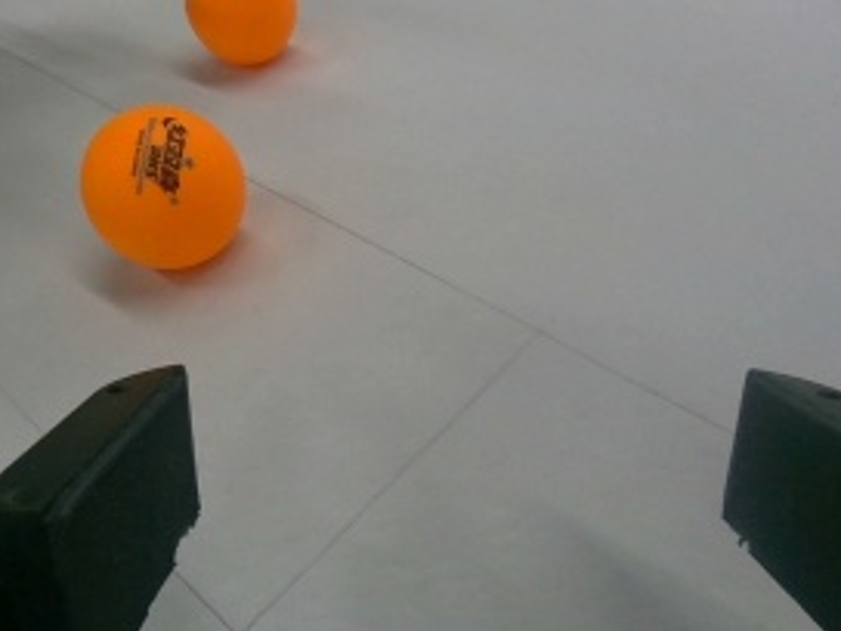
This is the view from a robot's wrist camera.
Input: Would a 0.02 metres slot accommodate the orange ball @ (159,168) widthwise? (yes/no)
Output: No.
